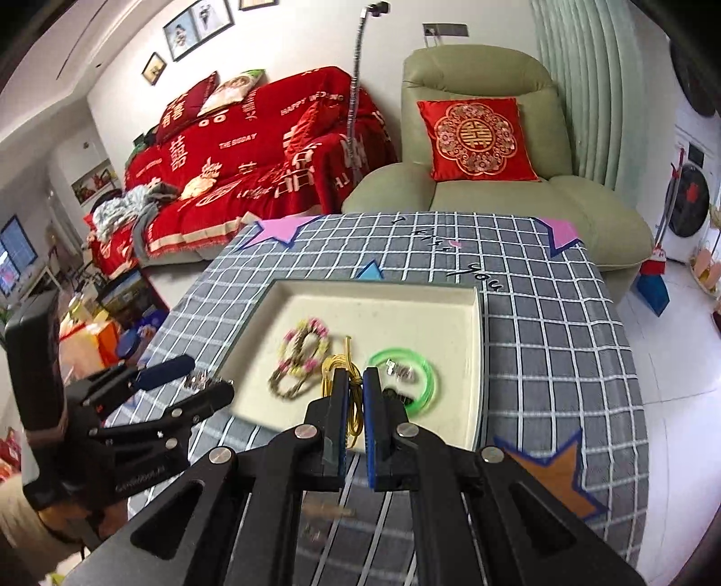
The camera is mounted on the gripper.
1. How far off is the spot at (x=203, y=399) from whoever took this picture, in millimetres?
148
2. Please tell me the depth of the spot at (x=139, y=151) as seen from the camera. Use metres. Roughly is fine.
1.70
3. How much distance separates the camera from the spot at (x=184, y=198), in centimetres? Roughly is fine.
149
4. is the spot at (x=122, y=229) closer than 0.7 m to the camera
No.
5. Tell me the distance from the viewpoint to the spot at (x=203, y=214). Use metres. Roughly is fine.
1.20
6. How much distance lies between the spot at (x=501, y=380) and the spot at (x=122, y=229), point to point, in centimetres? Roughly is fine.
257
